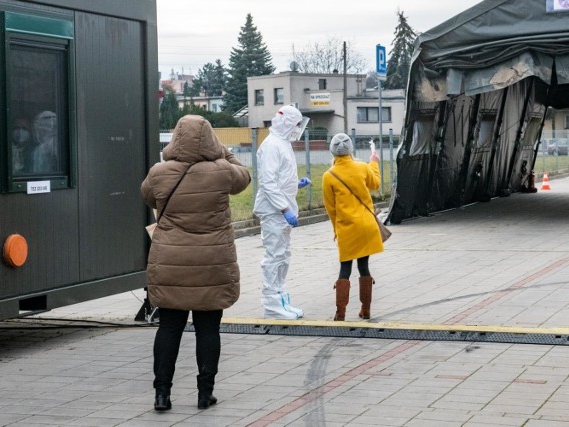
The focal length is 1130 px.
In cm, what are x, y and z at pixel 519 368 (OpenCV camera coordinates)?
(161, 106, 778)

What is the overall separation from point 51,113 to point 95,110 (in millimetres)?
543

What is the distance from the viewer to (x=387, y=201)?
2515 cm

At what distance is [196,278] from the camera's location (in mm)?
6753

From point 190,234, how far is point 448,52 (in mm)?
12656

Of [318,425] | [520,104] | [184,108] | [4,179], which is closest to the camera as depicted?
[318,425]

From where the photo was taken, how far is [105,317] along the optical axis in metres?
10.9

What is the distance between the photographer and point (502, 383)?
7.32 m

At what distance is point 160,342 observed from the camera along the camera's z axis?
688 centimetres

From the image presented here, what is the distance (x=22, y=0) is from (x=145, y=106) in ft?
5.94

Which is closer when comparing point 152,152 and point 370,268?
point 152,152

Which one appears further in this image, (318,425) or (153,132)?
(153,132)

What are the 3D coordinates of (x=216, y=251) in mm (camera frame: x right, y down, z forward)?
(-409, 228, 6809)

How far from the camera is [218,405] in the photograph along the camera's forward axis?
697cm

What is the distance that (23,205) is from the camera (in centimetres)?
867

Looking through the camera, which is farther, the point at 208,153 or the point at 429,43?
the point at 429,43

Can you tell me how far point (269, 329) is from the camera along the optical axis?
9624 mm

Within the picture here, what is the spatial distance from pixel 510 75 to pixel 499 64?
0.27 metres

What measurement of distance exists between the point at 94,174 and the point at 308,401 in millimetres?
3386

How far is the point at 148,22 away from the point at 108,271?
229cm

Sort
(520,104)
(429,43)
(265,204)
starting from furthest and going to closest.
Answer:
(520,104)
(429,43)
(265,204)

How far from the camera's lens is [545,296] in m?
11.3

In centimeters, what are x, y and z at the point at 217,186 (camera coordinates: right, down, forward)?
(-41, -16, 685)
